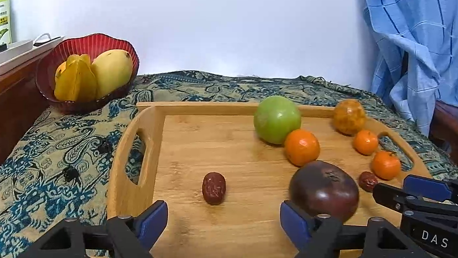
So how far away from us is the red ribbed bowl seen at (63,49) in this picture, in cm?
Roughly 43.3 cm from the viewpoint.

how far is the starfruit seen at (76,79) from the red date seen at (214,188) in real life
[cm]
Just about 29.9 cm.

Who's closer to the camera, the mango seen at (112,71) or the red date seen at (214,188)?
It looks like the red date is nearer.

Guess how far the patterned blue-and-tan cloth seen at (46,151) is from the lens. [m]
About 0.287 m from the camera.

